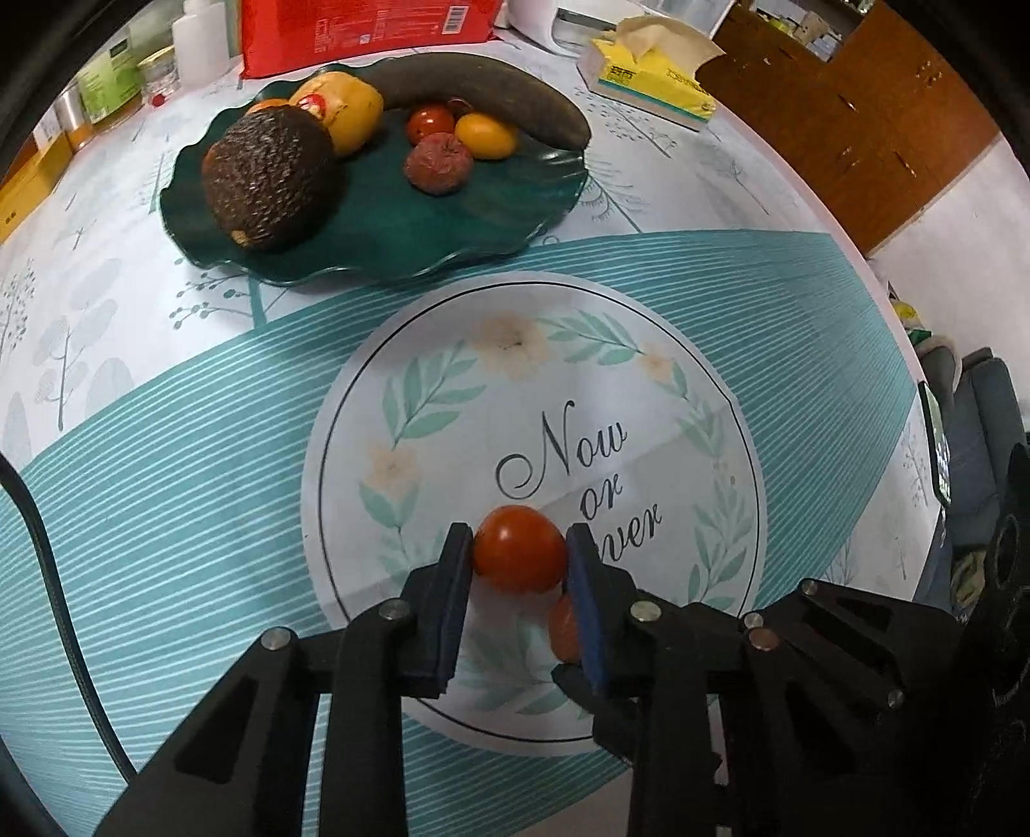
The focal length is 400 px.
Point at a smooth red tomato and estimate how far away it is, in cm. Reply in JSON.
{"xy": [516, 550], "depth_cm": 11.2}
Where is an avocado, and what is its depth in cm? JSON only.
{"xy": [270, 176], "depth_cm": 10.3}
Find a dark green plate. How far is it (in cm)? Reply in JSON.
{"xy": [387, 230], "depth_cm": 15.7}
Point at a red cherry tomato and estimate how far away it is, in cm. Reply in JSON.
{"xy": [427, 120], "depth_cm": 16.0}
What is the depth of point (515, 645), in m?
0.12
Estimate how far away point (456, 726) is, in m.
0.11
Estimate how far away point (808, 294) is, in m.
0.25
